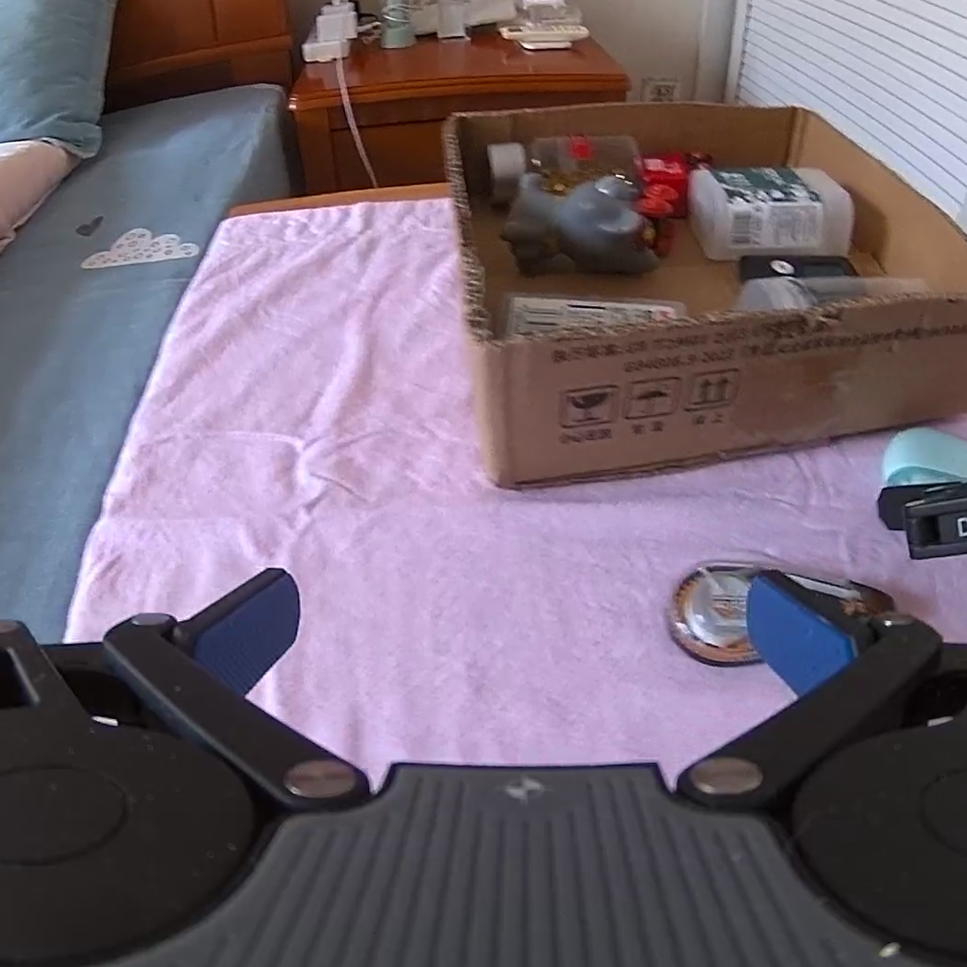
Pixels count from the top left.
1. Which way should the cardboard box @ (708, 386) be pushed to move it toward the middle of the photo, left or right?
Left.
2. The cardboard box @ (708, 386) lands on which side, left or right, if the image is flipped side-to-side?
Left.
